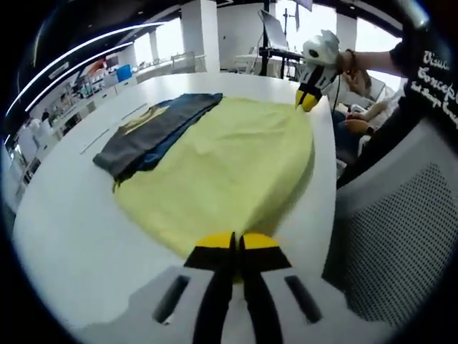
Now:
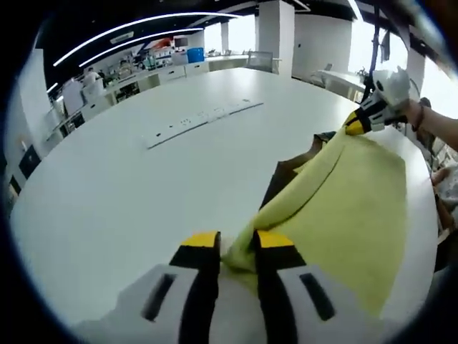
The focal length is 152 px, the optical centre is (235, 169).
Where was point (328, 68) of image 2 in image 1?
[251, 51]
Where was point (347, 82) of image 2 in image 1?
hidden
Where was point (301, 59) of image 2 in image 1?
[228, 50]
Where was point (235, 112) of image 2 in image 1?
[124, 118]
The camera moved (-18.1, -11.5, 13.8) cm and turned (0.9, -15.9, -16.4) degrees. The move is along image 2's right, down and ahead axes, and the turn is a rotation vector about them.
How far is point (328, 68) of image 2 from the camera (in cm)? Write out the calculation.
Same point in image 1: (251, 51)
Lens distortion: too large to triangulate
Depth by eye ≈ 197.8 cm
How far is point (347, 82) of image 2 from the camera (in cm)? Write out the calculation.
Same point in image 1: hidden, so can't triangulate
Depth by eye ≈ 123.9 cm
